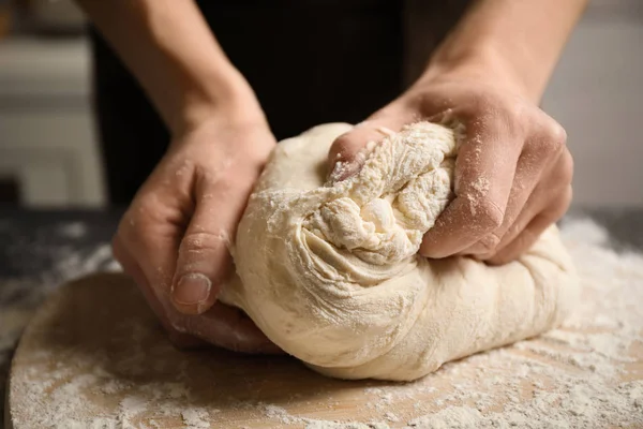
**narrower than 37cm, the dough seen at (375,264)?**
yes

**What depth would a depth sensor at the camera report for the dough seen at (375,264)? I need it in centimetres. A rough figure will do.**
The camera is 62cm from the dough seen at (375,264).

